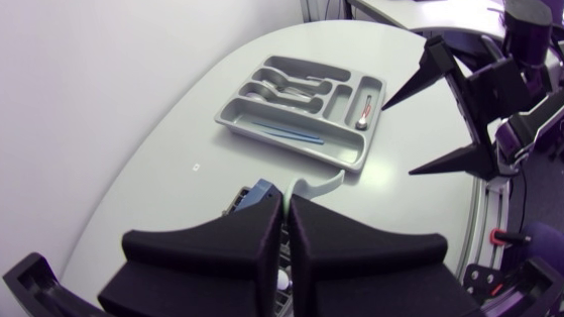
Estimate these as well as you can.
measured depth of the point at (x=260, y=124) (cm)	57
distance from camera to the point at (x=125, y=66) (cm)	51
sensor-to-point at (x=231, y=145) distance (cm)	55
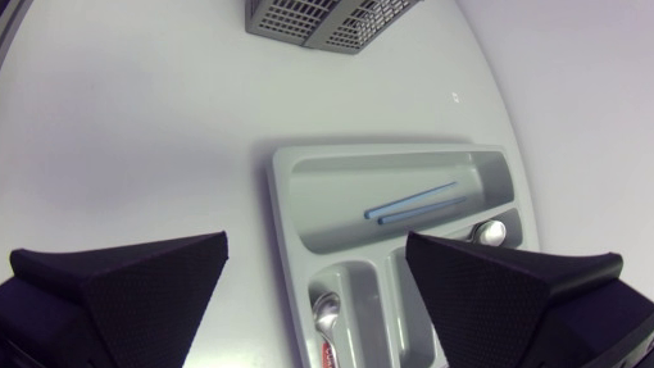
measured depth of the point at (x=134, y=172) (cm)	18
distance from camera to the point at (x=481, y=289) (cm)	6
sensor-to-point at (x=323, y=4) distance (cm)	24
